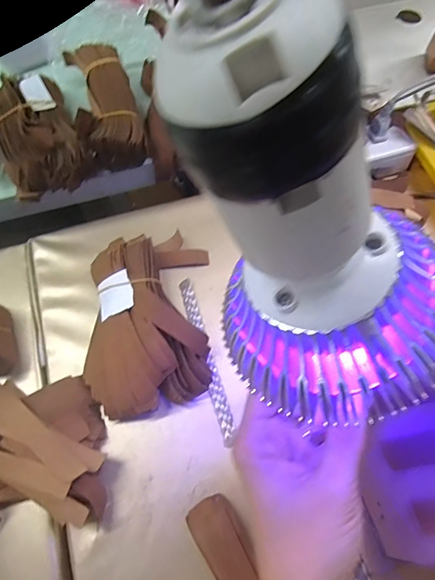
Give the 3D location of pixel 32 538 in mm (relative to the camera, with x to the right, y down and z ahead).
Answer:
(-159, 214, 347)

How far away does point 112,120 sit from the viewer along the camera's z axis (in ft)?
1.442

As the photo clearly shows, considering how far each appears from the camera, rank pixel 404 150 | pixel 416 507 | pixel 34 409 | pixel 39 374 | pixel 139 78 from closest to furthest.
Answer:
1. pixel 416 507
2. pixel 34 409
3. pixel 39 374
4. pixel 404 150
5. pixel 139 78

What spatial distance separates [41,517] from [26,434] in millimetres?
78

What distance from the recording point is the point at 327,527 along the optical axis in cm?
18.8

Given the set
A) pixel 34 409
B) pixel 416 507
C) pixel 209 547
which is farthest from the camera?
pixel 34 409

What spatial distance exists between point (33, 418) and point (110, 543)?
122 millimetres

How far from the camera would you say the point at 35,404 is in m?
0.356

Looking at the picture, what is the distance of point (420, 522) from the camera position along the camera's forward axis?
0.272m

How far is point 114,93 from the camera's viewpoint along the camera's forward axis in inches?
18.07

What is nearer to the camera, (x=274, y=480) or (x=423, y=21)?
(x=274, y=480)

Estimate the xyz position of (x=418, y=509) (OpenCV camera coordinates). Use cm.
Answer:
(13.6, 14.9, 27.4)

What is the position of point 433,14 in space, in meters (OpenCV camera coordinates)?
(0.309, -0.395, 0.577)

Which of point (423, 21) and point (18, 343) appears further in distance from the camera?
point (423, 21)

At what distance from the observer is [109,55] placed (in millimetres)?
494

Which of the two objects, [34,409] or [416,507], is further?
[34,409]

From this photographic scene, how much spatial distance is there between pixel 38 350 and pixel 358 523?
0.344 m

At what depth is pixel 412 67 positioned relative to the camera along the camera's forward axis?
0.542 meters

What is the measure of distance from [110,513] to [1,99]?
46.3 centimetres

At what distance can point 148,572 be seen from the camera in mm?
321

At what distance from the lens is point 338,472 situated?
0.198 meters

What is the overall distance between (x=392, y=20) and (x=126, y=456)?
0.673 m

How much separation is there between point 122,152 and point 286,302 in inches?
14.64
